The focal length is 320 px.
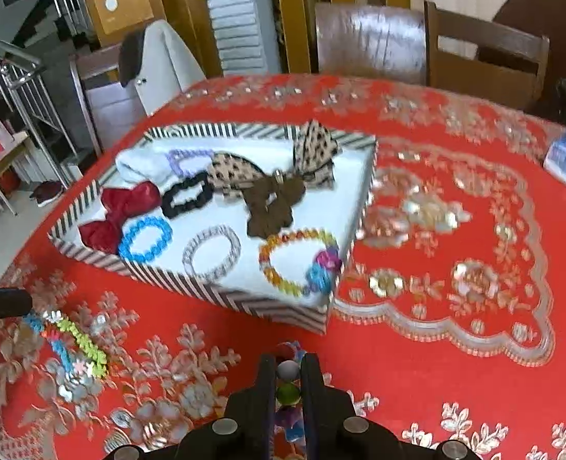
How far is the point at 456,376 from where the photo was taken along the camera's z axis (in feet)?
0.611

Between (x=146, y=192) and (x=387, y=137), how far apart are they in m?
0.315

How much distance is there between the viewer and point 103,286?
11.10 inches

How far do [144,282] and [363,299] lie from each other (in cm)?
19.6

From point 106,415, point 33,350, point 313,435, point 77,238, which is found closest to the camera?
point 313,435

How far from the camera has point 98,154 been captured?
103.1 cm

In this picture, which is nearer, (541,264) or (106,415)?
(106,415)

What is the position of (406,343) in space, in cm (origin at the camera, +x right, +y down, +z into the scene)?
(9.2, 8.1, 21.0)

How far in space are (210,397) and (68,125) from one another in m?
2.479

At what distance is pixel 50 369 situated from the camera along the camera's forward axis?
0.220m

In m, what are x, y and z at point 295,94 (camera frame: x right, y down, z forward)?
(0.023, -0.249, 0.546)

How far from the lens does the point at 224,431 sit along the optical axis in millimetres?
69

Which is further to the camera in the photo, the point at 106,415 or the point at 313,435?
the point at 106,415

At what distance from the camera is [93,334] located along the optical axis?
0.244m

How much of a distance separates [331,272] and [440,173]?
206mm

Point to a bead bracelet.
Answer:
(288, 394)

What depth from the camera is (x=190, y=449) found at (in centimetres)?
6.1

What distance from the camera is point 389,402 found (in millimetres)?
181
